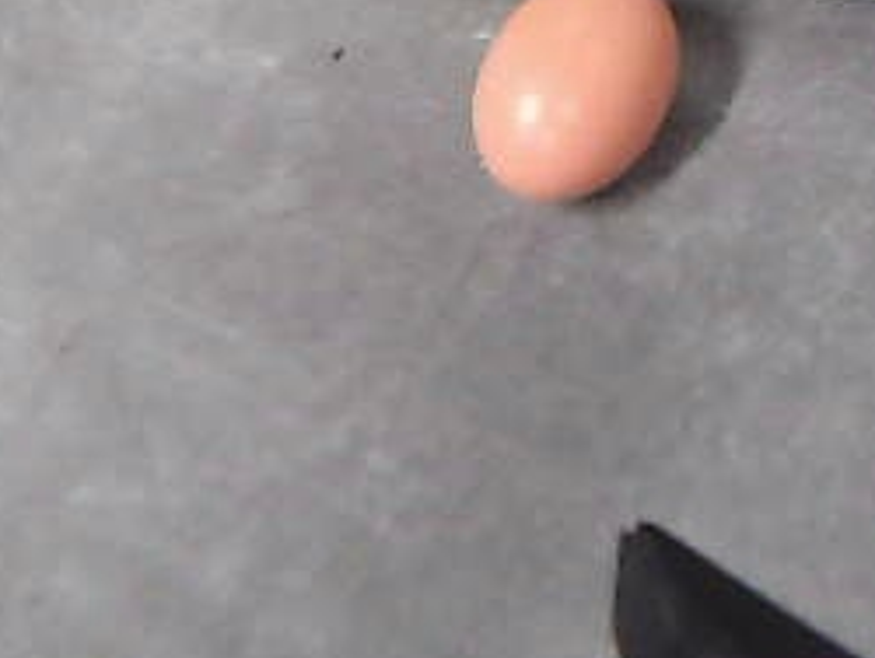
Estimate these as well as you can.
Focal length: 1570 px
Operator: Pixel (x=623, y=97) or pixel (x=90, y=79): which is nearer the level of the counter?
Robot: Pixel (x=90, y=79)
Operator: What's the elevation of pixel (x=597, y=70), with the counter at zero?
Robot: 3.0 cm
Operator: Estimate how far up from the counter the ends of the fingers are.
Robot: 20.9 cm
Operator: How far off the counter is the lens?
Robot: 31.6 cm
